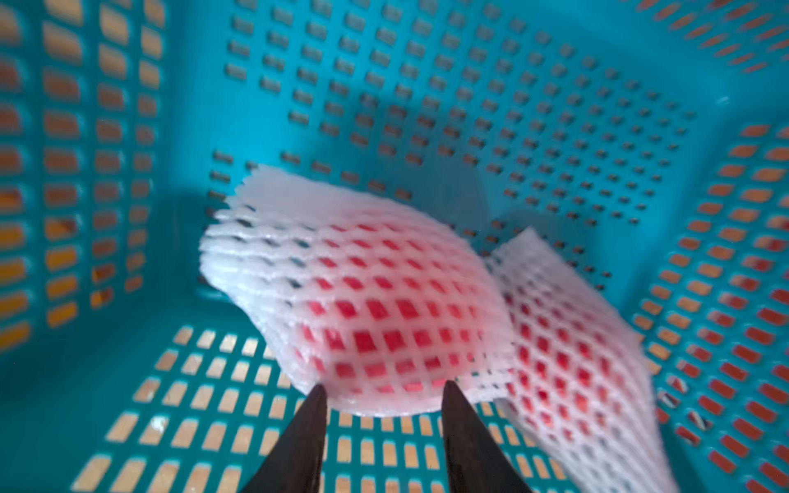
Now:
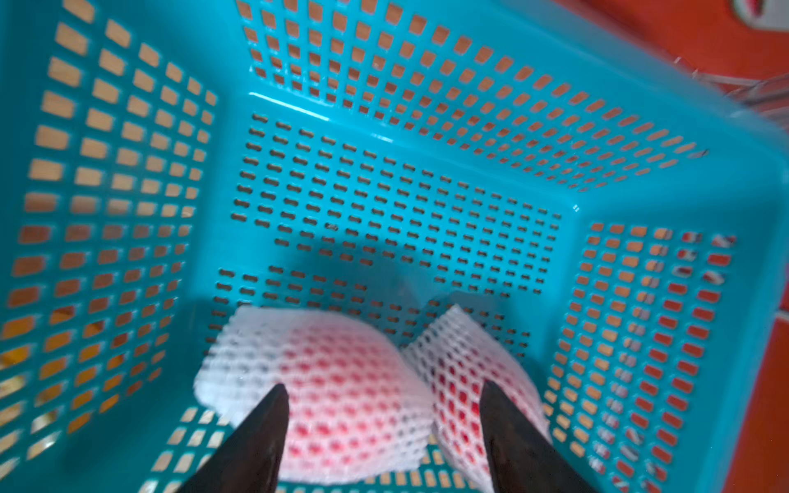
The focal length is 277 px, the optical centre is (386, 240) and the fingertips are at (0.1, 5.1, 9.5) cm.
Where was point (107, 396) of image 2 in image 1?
[55, 303]
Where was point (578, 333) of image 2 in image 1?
[688, 278]
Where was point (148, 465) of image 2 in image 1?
[128, 390]
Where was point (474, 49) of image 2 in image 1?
out of view
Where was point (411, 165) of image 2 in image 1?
[496, 10]
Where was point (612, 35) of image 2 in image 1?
out of view
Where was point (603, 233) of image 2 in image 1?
[764, 140]
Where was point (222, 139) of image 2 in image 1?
out of view
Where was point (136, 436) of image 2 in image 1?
[110, 357]
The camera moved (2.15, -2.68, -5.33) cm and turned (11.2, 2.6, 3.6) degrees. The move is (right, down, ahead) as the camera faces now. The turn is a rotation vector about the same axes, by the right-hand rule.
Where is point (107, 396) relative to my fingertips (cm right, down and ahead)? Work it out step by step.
Match in image 1: (55, 303)
Lens distortion: small
Without the rotation = (55, 303) rotated by (-11.2, -2.6, -3.6) degrees = (1, 394)
Parallax in x = 1 − 107 = -106 px
Pixels from centre = 1 − 386 = -385 px
Depth = (focal length × move right − pixels from centre × move ahead) / parallax = (277 × 2.15 − (-385) × (-5.33)) / (-106) = (595.55 − 2052.05) / (-106) = -1456.5 / (-106) = 13.7 cm
Right of the camera ≈ -13.8 cm
Down from the camera ≈ 7.2 cm
Offset = (right, down, depth) − fingertips = (-13.8, 7.2, 13.7) − (0.1, 5.1, 9.5) = (-13.9, 2.1, 4.2) cm
Would closing now pinch that exact spot? no
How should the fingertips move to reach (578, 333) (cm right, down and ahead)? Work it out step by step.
Match in image 1: (688, 278)
Lens distortion: small
Without the rotation = (688, 278) rotated by (-11.2, -2.6, -3.6) degrees = (676, 313)
Parallax in x = 676 − 578 = 98 px
Pixels from centre = 676 − 386 = 290 px
Depth = (focal length × move right − pixels from centre × move ahead) / parallax = (277 × 2.15 − 290 × (-5.33)) / 98 = (595.55 − (-1545.7)) / 98 = 2141.25 / 98 = 21.8 cm
Right of the camera ≈ 15.2 cm
Down from the camera ≈ 6.9 cm
Offset = (right, down, depth) − fingertips = (15.2, 6.9, 21.8) − (0.1, 5.1, 9.5) = (15.1, 1.8, 12.3) cm
Would closing now pinch that exact spot? no
